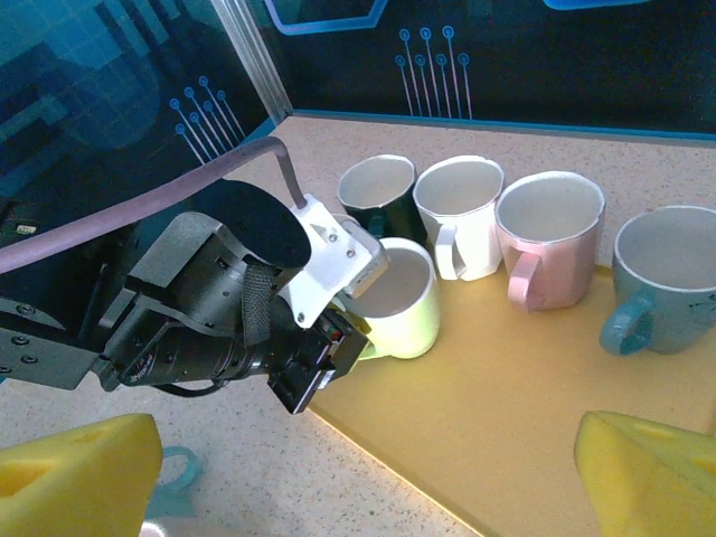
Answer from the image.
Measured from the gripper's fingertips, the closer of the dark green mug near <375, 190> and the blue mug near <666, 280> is the blue mug.
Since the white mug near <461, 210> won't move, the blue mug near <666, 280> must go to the left in the image to meet it.
